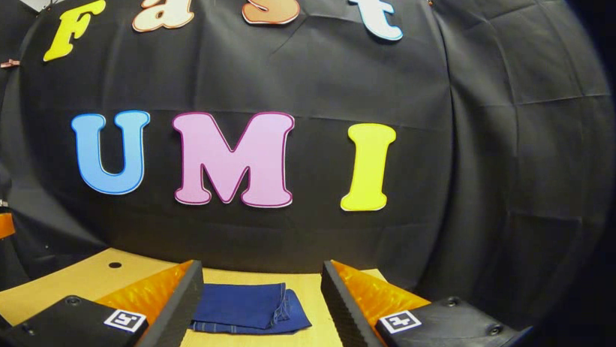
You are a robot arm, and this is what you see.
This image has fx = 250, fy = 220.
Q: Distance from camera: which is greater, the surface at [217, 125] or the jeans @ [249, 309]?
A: The surface at [217, 125]
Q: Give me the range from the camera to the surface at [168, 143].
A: Approximately 62.8cm
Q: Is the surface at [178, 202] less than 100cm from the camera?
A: Yes
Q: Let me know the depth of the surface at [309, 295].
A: Approximately 67.5cm
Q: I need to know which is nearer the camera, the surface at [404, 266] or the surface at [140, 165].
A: The surface at [140, 165]
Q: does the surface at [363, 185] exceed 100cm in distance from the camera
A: No
